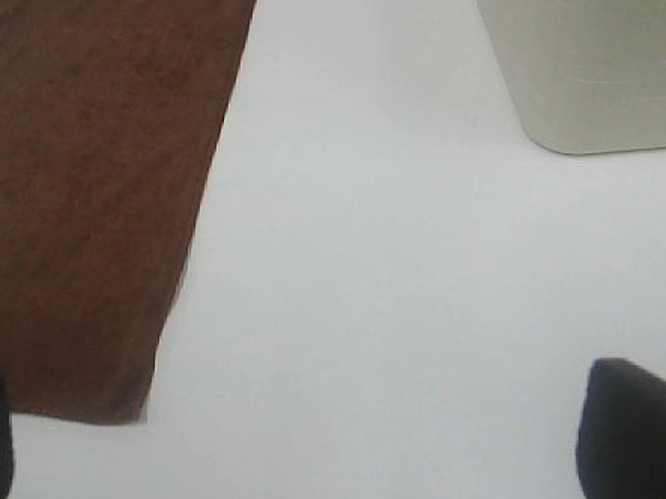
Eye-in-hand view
[request] What's the depth of the spot at (x=578, y=131) in this frame?
[A] 180 centimeters
[B] 46 centimeters
[C] 91 centimeters
[reply] [B] 46 centimeters
[request] Please identify which of the spot at (x=281, y=311) and the spot at (x=481, y=163) is nearest the camera.
[A] the spot at (x=481, y=163)
[B] the spot at (x=281, y=311)
[reply] [B] the spot at (x=281, y=311)
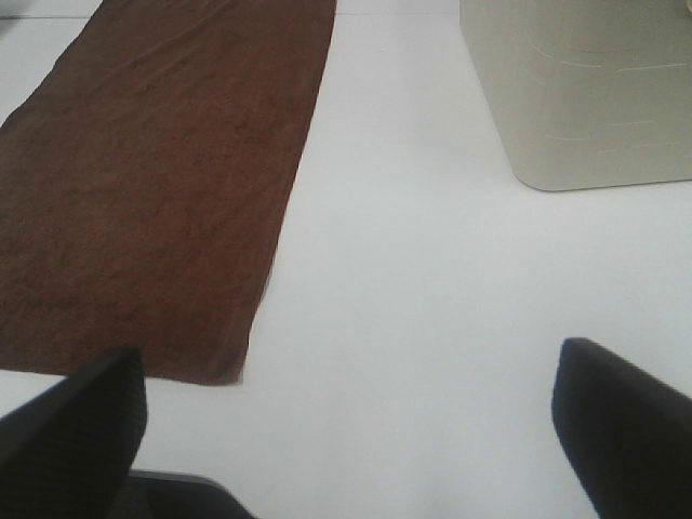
[request] What's the depth of the spot at (x=95, y=282) in this frame?
[A] 75 centimeters
[B] 44 centimeters
[C] 15 centimeters
[D] 26 centimeters
[reply] [B] 44 centimeters
[request] Please identify which of the spot at (x=619, y=349) and the spot at (x=9, y=65) is nearest the camera.
[A] the spot at (x=9, y=65)
[B] the spot at (x=619, y=349)
[reply] [B] the spot at (x=619, y=349)
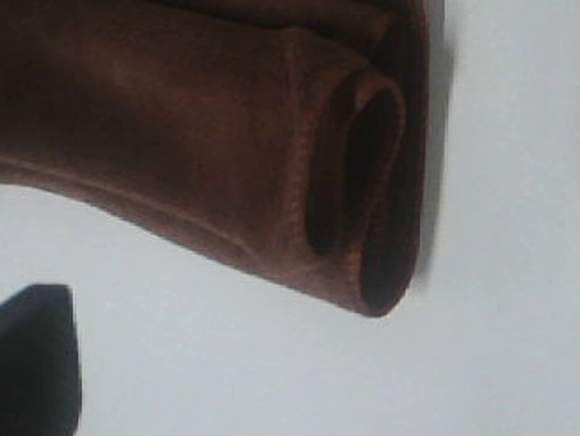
[request] What's the depth of the spot at (x=449, y=392) in this frame?
[A] 26 centimeters
[B] 119 centimeters
[C] 12 centimeters
[D] 55 centimeters
[reply] [A] 26 centimeters
[request] Please identify which of the spot at (x=125, y=8) and the spot at (x=262, y=200) is nearest the camera.
[A] the spot at (x=125, y=8)
[B] the spot at (x=262, y=200)
[reply] [B] the spot at (x=262, y=200)
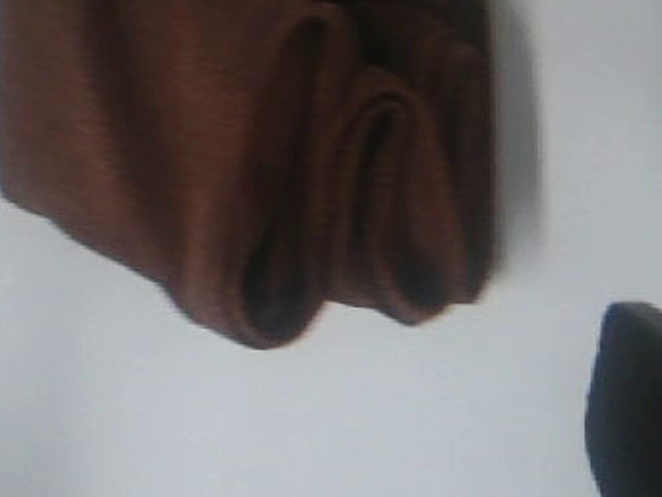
[request] What's the depth of the spot at (x=229, y=349) in this frame?
[A] 69 centimeters
[B] 16 centimeters
[C] 33 centimeters
[reply] [C] 33 centimeters
[request] Please identify which of the spot at (x=244, y=387) and the spot at (x=475, y=35) is nearest the camera.
[A] the spot at (x=475, y=35)
[B] the spot at (x=244, y=387)
[reply] [A] the spot at (x=475, y=35)
